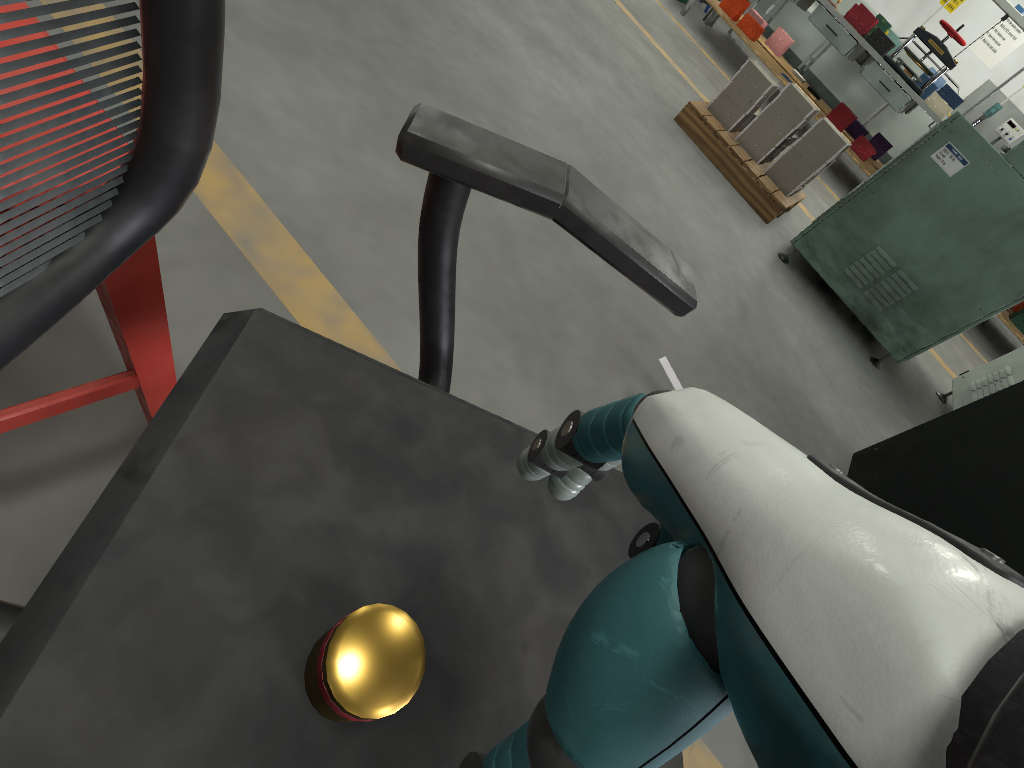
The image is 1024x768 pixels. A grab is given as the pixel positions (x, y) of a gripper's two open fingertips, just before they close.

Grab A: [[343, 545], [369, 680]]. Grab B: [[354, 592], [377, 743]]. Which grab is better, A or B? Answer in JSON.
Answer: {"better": "B", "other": "finger_hits_object"}

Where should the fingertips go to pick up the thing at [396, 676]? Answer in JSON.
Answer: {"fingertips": [[341, 596], [378, 740]]}

